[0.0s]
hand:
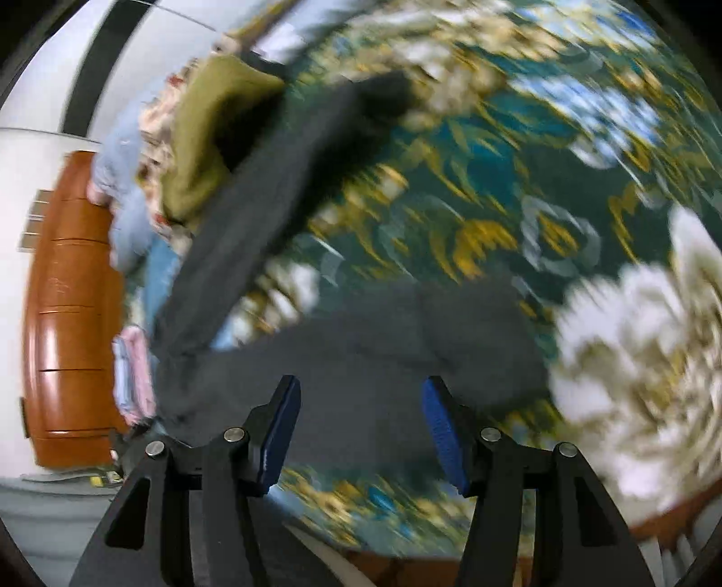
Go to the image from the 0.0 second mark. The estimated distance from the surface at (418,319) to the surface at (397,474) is 143 mm.
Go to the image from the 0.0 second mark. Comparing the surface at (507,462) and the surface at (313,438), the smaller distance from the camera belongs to the surface at (507,462).
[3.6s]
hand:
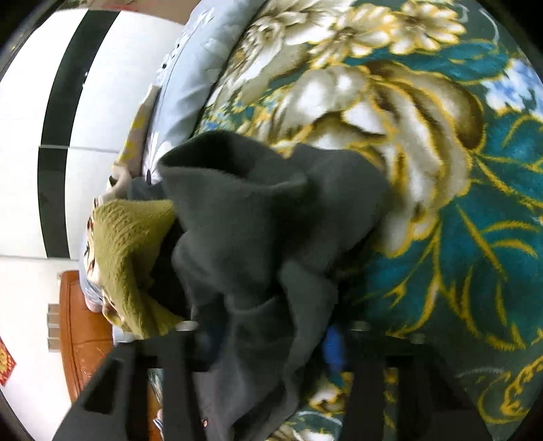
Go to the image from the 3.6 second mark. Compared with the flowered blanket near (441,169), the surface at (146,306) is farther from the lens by 163 mm.
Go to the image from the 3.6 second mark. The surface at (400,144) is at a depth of 91 mm.
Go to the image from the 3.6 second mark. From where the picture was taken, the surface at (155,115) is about 322 mm away.
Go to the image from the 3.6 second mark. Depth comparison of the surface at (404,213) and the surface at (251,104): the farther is the surface at (251,104).
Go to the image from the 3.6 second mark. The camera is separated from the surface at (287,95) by 153 mm.
